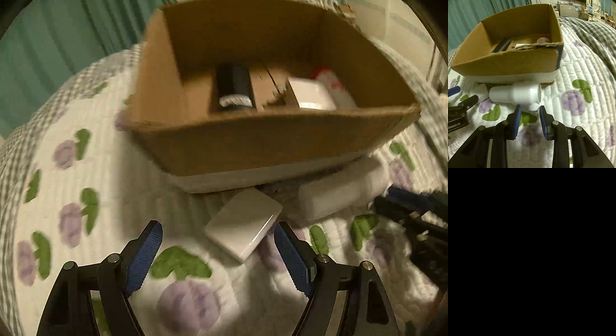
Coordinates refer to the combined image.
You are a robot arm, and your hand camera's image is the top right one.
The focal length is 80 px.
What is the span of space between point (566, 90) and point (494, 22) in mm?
281

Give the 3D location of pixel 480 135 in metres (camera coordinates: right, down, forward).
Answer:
(-0.046, 0.046, 0.049)

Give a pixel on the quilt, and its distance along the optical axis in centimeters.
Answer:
(575, 80), 13.7 centimeters

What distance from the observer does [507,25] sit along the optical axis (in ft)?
0.650

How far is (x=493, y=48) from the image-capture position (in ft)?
0.786

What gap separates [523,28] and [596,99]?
0.889 ft

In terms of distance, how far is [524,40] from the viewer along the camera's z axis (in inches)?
8.77

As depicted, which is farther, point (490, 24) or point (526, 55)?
point (490, 24)

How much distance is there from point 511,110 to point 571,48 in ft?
0.656

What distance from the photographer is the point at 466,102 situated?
0.337 ft

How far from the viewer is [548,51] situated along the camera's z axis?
0.072 m

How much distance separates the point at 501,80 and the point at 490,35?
0.704ft

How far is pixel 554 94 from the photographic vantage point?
14.5 cm

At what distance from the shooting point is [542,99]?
15.0 centimetres

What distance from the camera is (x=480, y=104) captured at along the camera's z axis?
0.159 meters

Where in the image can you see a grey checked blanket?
[608,38]

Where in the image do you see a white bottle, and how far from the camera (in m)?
(516, 95), 0.112 m

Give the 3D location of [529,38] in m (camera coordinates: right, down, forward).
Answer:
(-0.008, -0.147, 0.224)

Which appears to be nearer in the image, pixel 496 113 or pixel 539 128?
pixel 539 128

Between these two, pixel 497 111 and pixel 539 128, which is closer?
pixel 539 128
